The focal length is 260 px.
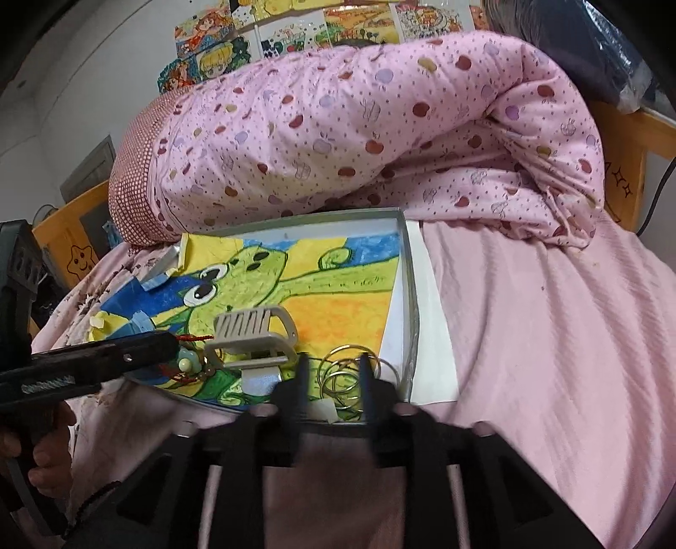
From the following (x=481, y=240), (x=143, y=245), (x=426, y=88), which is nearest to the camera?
(x=426, y=88)

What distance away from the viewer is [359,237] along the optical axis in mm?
298

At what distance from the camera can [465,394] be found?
13.5cm

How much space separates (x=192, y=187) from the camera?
1.012 ft

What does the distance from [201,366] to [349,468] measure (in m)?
0.145

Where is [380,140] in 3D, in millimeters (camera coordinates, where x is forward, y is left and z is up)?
(238, -50, 162)

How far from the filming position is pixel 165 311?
11.18 inches

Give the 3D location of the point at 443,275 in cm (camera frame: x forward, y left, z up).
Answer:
(22.8, -10.3, 1.8)

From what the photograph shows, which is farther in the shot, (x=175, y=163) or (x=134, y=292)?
(x=175, y=163)

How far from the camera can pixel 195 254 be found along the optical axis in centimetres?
35.9

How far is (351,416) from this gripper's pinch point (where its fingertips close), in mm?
43

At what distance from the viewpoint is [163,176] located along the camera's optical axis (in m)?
0.324

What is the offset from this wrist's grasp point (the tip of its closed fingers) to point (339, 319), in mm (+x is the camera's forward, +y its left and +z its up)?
(88, -4, 15)

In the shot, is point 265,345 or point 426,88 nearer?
point 265,345

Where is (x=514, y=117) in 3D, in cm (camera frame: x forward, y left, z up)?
(18.2, -20.0, 19.5)

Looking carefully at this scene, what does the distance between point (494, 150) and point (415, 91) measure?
0.143 metres

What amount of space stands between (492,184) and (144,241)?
63.3 cm

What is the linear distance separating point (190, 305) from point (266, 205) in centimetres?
16.7

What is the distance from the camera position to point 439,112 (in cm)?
20.5

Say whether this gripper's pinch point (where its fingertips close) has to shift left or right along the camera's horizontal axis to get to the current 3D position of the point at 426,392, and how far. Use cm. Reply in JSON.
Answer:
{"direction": "right", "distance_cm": 5.8}

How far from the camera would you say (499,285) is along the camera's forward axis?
0.631 ft

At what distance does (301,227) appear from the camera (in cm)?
32.7

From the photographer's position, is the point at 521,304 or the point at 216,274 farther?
the point at 216,274

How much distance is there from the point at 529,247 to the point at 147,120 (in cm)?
72.7

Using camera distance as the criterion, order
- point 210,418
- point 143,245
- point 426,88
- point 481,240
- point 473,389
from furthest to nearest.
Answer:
point 143,245
point 481,240
point 426,88
point 210,418
point 473,389

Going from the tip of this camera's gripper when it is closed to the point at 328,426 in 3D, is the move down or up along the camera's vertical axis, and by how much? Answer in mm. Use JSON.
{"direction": "down", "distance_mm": 30}

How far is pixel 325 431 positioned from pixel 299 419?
6.4cm
